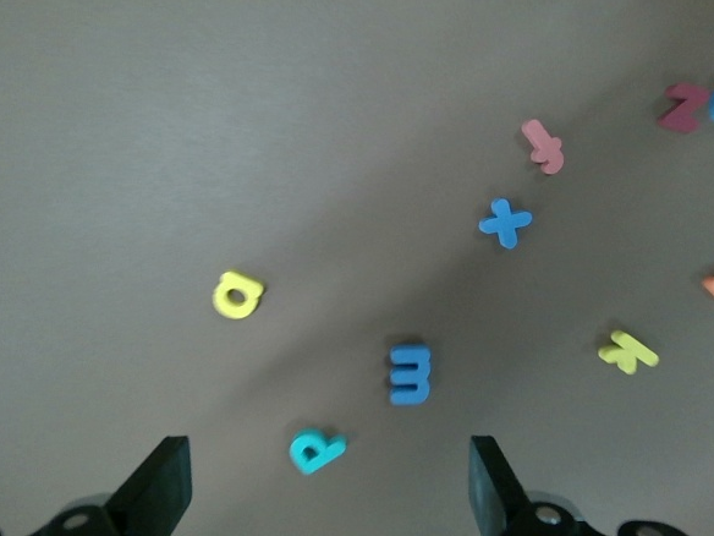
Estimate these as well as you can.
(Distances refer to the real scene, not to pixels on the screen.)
Question: For the log: distance between pixel 593,436 and pixel 346,196?
Answer: 23.2 centimetres

Question: Please give distance of pixel 666,321 from pixel 587,337.
Answer: 5.5 centimetres

Question: Need to know the nearer one: pixel 477,47 or pixel 587,337.
Answer: Pixel 477,47

Question: Please determine how far apart pixel 662,78 and pixel 477,47 are.
Answer: 11.3 centimetres

